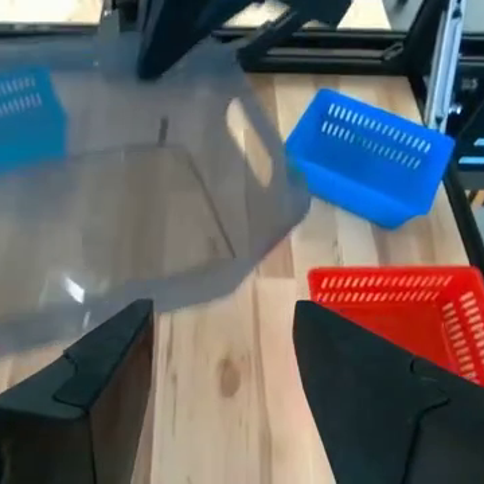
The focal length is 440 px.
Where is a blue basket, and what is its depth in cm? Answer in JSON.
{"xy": [370, 156], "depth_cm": 52.2}
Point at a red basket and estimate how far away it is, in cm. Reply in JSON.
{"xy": [424, 307], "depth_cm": 42.4}
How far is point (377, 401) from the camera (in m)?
0.070
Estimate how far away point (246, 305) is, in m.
0.428
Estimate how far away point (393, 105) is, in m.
0.578
